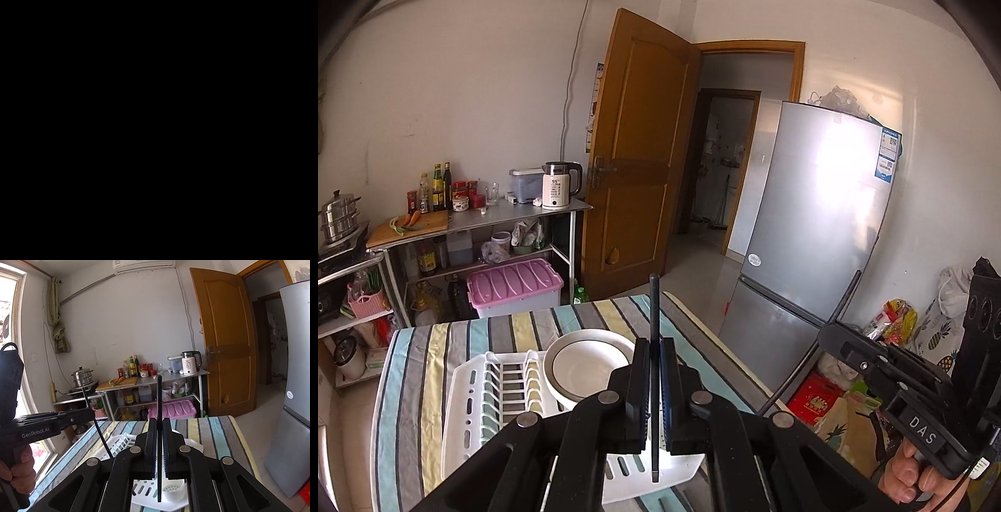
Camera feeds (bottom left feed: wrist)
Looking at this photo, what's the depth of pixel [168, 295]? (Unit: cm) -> 153.2 cm
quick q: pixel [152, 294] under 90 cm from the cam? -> no
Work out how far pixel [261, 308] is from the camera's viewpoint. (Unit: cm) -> 199.8 cm
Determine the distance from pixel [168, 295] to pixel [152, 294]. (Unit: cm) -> 21.8 cm
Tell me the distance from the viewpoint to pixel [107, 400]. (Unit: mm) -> 1404 mm
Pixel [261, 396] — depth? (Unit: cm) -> 198.4 cm
